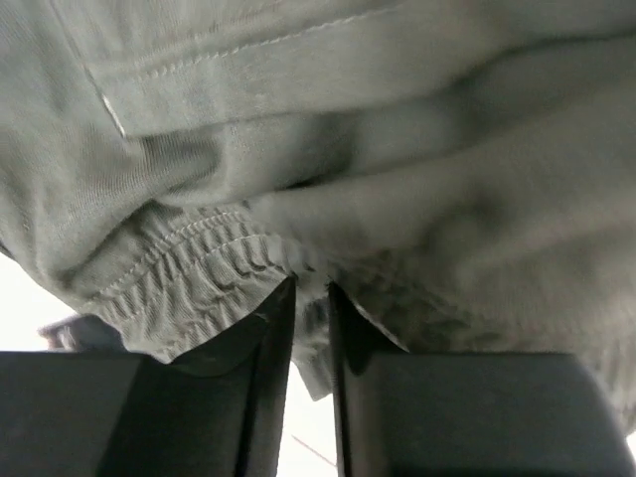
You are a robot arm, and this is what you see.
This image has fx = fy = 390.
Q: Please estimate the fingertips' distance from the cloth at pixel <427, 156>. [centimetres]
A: 7
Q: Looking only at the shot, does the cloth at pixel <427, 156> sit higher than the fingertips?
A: yes
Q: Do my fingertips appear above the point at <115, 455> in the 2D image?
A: yes
